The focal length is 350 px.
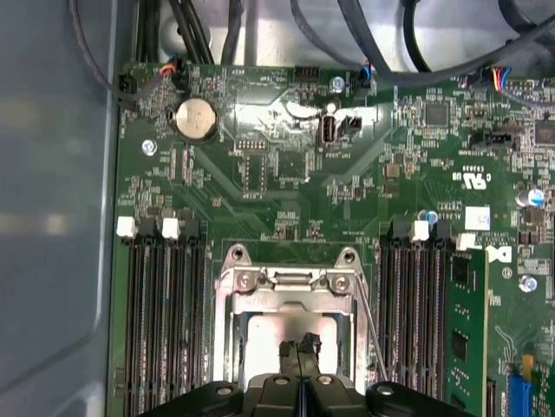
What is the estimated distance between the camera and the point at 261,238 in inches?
6.87

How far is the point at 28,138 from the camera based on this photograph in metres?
0.115

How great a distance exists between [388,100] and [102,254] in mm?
164

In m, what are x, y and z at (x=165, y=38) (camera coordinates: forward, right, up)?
(0.193, -0.063, 0.099)

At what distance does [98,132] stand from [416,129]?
158 mm

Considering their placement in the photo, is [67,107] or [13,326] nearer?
[13,326]

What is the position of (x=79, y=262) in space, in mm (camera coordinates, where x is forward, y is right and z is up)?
(148, -85, -21)

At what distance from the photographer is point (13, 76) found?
10.8 cm

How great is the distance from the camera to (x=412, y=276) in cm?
17.1

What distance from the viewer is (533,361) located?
16.3cm

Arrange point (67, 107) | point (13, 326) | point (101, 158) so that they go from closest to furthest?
point (13, 326)
point (67, 107)
point (101, 158)

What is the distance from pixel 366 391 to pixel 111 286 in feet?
0.422

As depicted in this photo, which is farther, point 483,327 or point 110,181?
point 110,181

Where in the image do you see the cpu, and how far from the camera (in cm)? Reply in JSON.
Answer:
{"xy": [260, 332], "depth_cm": 16.5}

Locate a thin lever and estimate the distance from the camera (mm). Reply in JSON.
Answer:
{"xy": [374, 334], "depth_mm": 164}

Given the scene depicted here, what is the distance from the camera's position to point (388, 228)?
176 millimetres

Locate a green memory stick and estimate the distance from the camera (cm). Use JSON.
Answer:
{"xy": [465, 334], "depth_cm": 15.4}

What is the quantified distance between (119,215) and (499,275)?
197 mm

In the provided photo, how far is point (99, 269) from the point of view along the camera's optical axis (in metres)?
0.164

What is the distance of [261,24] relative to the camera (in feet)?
0.634
